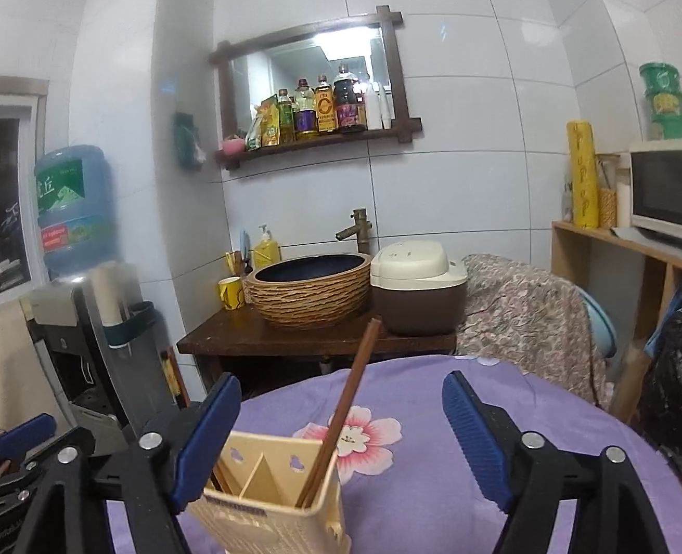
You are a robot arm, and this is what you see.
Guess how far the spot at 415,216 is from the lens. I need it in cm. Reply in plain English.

111.4 centimeters, roughly.

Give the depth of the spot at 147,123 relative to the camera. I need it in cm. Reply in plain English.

Maybe 76.1 centimeters.

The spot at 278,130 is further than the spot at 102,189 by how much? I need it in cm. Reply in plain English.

25.5 centimeters behind.

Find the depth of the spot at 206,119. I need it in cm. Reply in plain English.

Maybe 105.5 centimeters.

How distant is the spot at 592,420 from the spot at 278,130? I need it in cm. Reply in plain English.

About 116.1 centimeters, straight-line.

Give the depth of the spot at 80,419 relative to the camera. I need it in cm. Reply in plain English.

Looks like 76.4 centimeters.

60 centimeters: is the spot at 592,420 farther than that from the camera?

no

